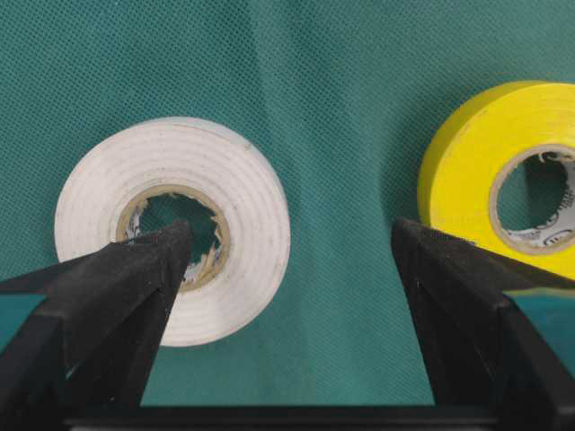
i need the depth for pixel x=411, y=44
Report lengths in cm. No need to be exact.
Around 19 cm
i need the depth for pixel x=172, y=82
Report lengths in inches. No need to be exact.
Around 8 in
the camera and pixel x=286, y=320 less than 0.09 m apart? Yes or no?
No
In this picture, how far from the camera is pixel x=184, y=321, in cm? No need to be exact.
Around 19 cm
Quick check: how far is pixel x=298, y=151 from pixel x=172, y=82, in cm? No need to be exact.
Around 5 cm
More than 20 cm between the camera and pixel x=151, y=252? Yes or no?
No
